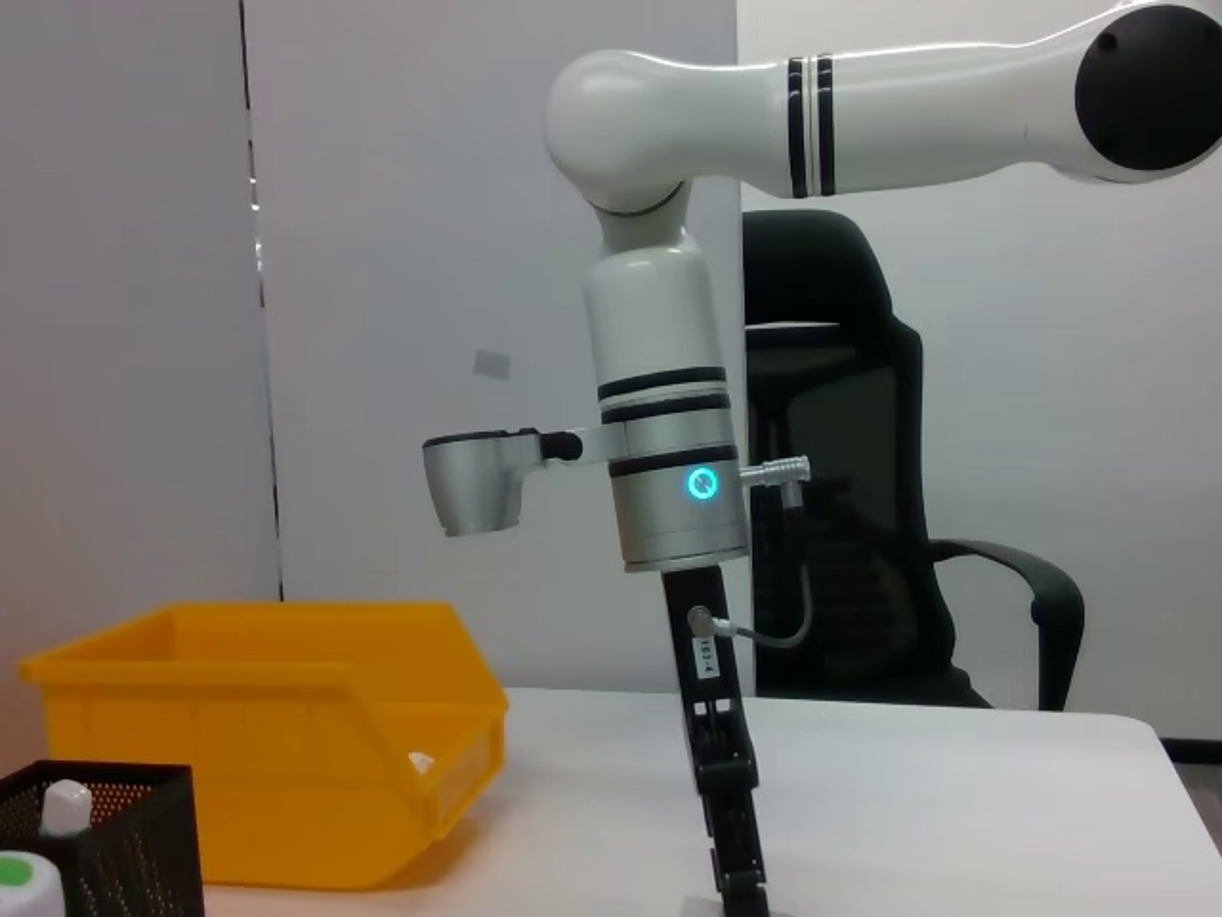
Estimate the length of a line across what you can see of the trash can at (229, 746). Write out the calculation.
Physical size ≈ 23.8 cm
Opposite edges: (50, 746), (505, 746)
Apparent size = 505 - 50 = 455 px
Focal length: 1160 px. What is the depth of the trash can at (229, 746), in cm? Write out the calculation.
Depth = focal length * physical size / apparent size = 1160 * 23.8 / 455 = 60.7 cm
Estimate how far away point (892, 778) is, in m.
0.709
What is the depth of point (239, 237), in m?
0.941
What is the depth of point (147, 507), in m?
0.798
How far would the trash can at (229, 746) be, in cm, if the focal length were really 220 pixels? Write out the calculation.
Depth = focal length * physical size / apparent size = 220 * 23.8 / 455 = 11.5 cm
